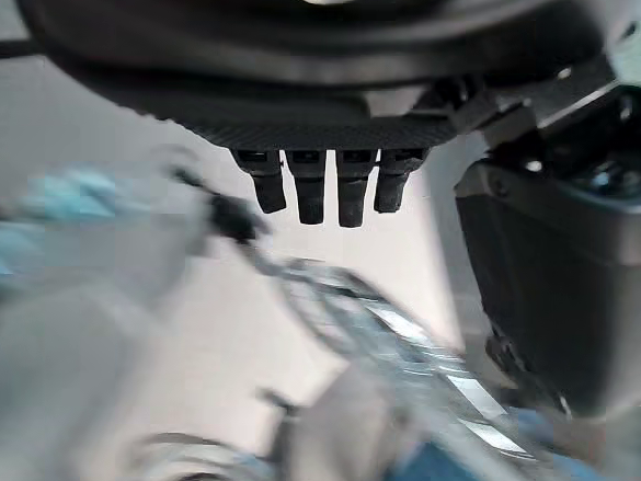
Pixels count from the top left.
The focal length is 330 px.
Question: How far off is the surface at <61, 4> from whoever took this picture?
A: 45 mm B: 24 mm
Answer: A: 45 mm

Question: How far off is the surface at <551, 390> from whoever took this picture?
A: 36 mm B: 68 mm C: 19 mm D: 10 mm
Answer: B: 68 mm

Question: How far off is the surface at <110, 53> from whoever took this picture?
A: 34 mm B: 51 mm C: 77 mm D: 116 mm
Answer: B: 51 mm

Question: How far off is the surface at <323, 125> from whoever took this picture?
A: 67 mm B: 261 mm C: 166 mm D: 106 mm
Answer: A: 67 mm

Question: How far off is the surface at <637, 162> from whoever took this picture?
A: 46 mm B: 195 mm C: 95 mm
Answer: A: 46 mm

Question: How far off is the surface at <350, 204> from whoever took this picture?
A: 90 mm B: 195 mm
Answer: B: 195 mm

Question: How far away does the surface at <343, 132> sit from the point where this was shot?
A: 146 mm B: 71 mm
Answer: B: 71 mm

